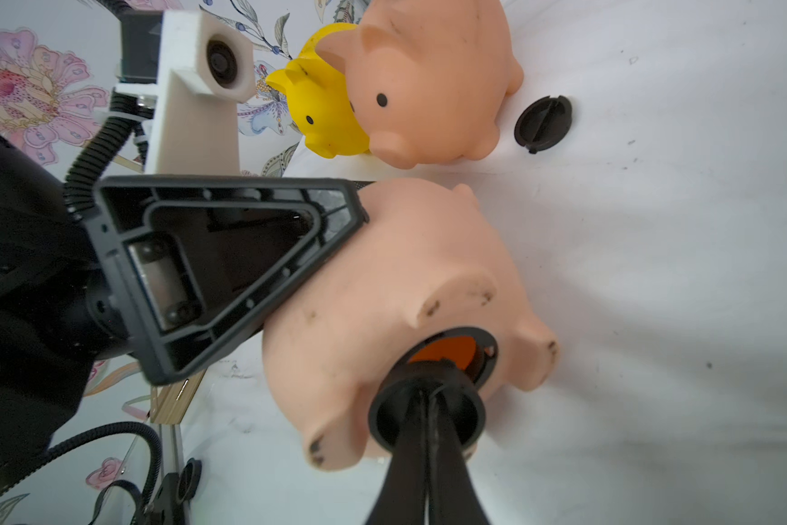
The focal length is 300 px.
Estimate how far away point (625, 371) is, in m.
0.119
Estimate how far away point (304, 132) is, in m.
0.290
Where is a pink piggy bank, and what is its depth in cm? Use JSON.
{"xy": [427, 63], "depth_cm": 15.3}
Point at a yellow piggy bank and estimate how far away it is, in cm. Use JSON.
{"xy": [309, 81], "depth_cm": 25.3}
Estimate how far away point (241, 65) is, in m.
0.147
